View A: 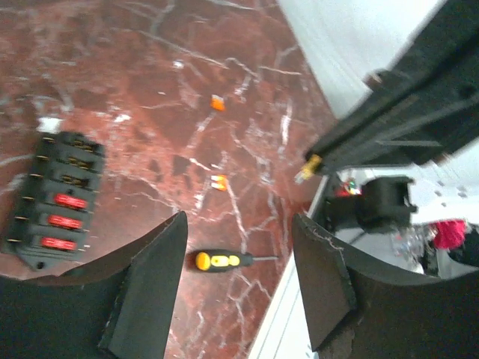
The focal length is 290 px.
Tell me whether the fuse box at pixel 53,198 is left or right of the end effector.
left
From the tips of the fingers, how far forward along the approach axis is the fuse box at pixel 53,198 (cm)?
4
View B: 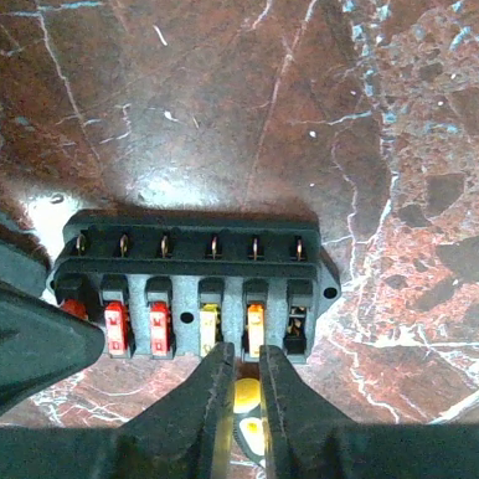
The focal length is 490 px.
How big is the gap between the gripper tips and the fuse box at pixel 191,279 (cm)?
3
